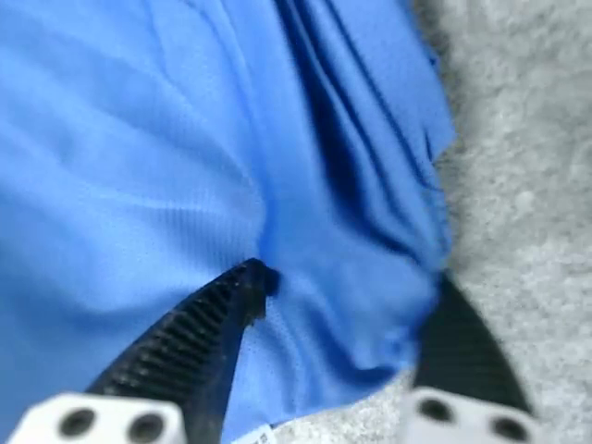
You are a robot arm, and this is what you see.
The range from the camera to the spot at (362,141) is 9.7 cm.
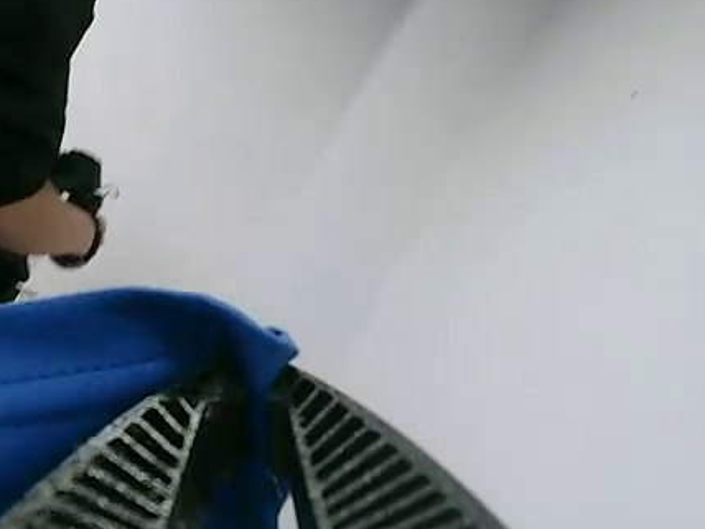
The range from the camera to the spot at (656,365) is 84.7 cm.
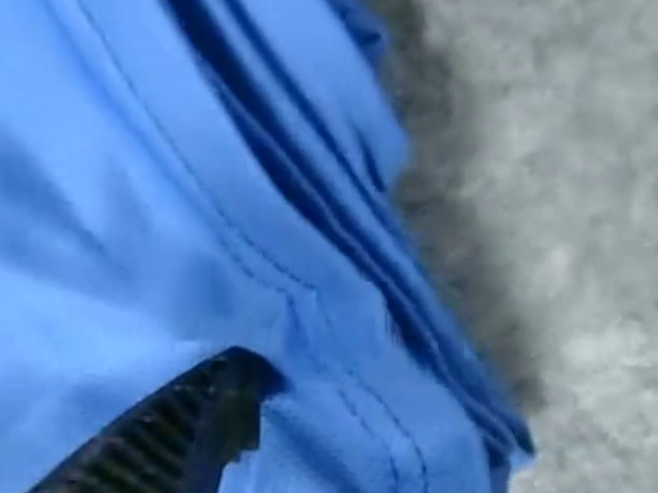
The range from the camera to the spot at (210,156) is 10.8 cm.
